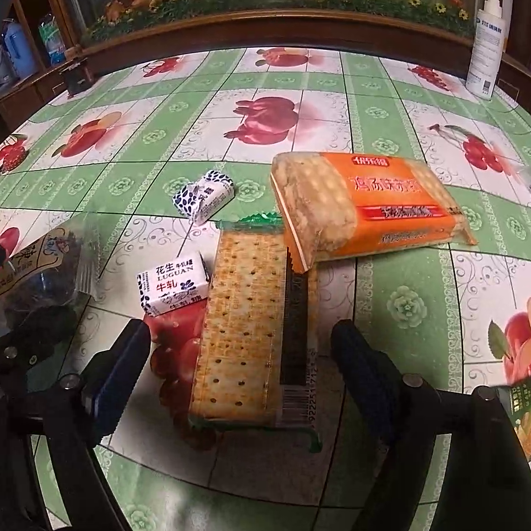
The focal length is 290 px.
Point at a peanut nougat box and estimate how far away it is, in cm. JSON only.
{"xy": [172, 283], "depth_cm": 12.7}
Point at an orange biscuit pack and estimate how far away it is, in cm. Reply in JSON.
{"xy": [363, 201], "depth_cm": 11.8}
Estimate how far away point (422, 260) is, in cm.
13.4
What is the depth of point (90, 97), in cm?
37.1
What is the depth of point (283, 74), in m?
0.298
